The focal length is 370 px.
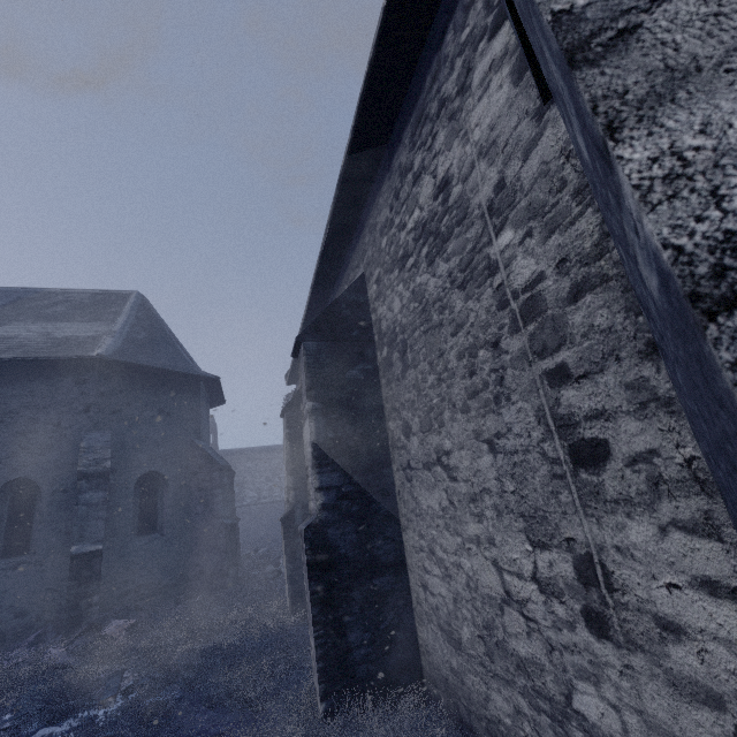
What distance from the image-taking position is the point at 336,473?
4809 millimetres

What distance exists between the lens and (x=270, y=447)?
43312mm

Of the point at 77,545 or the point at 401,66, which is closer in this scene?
the point at 401,66

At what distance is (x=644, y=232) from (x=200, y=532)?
13.7 metres

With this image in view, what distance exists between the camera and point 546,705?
250 centimetres

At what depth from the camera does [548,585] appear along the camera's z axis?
2.45 m

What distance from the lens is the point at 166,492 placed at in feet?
38.1

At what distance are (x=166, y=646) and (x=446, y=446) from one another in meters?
7.82

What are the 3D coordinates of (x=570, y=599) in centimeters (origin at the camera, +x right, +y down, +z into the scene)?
(125, 143, 228)

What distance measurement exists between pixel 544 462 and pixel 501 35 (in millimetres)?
3097

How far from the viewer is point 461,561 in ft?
11.3

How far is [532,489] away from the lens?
256cm

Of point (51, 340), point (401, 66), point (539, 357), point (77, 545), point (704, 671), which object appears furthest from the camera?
point (51, 340)

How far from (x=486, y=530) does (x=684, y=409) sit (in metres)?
2.00

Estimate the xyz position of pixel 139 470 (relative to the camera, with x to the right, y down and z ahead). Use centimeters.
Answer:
(-690, 307, 1112)

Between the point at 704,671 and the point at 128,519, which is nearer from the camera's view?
the point at 704,671

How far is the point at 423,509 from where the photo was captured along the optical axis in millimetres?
4180

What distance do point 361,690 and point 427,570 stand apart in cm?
152

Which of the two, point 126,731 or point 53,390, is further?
point 53,390

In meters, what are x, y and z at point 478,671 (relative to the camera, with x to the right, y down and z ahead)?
(0.97, 2.67, 3.25)

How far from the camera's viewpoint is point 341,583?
4.41 m

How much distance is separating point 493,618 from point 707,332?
3348 millimetres

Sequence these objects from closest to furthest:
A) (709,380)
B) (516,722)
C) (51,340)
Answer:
1. (709,380)
2. (516,722)
3. (51,340)
